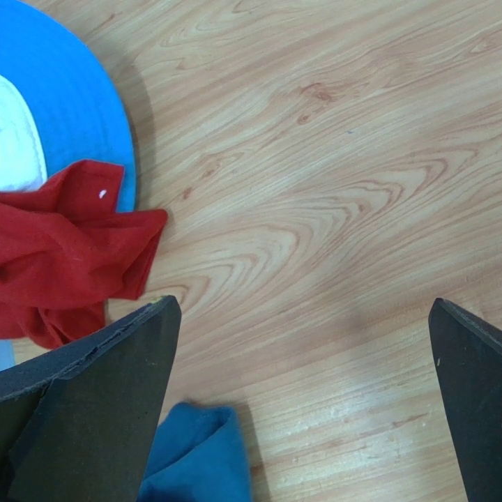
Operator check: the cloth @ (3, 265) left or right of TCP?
Left
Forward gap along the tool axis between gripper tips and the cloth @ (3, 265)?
8.6 cm
